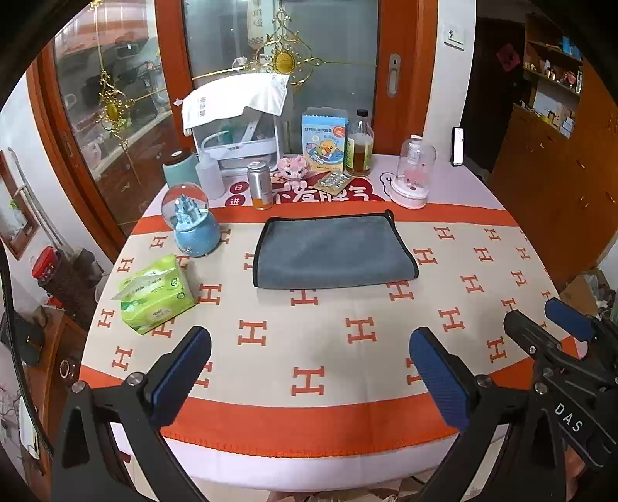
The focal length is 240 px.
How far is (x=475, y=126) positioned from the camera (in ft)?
6.797

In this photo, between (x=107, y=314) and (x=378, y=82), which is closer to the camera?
(x=107, y=314)

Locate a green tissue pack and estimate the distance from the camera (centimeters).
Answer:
[155,295], 33.5 centimeters

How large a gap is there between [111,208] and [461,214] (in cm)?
154.6

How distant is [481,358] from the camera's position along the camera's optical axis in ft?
1.005

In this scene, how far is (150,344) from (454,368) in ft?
1.459

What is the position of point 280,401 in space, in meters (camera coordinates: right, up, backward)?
(-0.038, -0.196, -0.293)

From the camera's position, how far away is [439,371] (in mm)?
80

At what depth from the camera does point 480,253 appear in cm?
45.7

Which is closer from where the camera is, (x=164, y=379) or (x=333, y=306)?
(x=164, y=379)

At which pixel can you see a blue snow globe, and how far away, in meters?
[191, 222], 0.424 meters

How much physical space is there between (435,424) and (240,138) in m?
0.767

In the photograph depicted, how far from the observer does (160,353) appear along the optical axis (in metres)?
0.332

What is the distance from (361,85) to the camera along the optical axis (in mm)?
607

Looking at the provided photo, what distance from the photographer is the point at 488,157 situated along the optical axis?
2.049m

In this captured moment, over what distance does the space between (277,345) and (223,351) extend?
89 mm

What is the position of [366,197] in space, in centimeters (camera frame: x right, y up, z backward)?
(15.4, 16.6, -58.8)

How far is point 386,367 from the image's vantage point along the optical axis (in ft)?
1.050

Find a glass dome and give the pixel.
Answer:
(411, 176)

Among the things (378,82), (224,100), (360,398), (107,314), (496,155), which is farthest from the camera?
(496,155)
